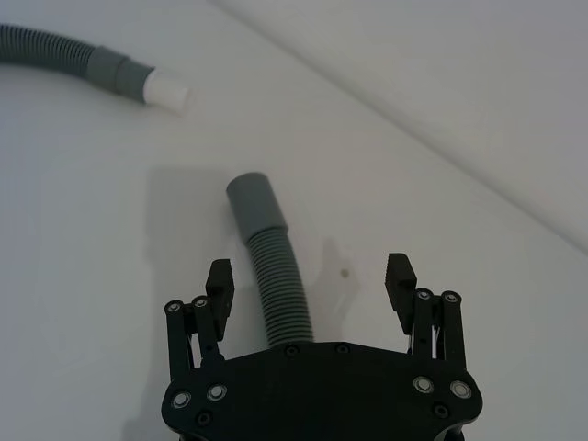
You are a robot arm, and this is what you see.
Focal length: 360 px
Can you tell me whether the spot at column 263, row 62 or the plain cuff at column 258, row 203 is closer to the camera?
the plain cuff at column 258, row 203
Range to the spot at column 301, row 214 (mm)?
230 mm
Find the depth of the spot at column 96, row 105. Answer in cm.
23.0 cm
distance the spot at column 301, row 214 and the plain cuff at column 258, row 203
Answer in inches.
1.6 in
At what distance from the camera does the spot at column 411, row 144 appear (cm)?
28.7 cm
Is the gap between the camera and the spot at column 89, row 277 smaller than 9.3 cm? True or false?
false
